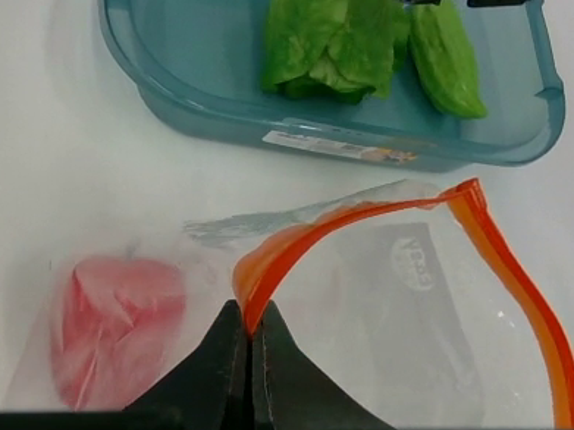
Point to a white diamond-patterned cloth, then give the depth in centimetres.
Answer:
can't see any white diamond-patterned cloth
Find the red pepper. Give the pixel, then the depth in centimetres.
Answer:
column 116, row 322, 35.3 cm
